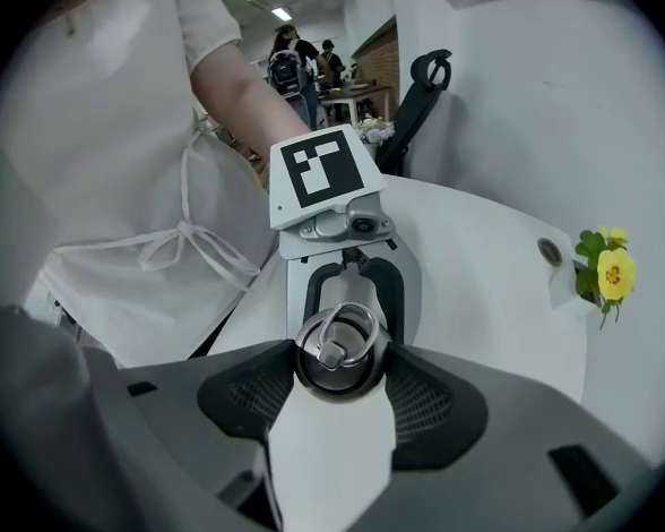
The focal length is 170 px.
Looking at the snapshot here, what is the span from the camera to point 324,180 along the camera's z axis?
0.383 ft

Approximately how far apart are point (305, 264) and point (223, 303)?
0.681ft

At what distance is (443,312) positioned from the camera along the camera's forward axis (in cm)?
20.1

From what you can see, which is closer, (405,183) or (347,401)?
(347,401)

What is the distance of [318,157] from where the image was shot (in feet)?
0.375

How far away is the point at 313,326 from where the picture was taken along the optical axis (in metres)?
0.097

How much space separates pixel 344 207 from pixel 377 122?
0.757 meters

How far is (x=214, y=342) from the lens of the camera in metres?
0.260

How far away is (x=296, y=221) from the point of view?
12.8cm

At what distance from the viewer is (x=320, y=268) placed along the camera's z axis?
0.148 meters

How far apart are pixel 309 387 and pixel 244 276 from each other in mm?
244

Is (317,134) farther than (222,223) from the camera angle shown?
No

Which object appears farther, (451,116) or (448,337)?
(451,116)

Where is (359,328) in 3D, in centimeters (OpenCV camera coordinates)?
(1.4, 3.5, 9.0)

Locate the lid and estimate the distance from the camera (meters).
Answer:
[343,343], 0.087 meters

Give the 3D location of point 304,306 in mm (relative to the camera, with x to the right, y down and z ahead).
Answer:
(-23, 34, 141)

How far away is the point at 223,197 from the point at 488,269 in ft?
1.402

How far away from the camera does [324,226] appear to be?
0.441 ft
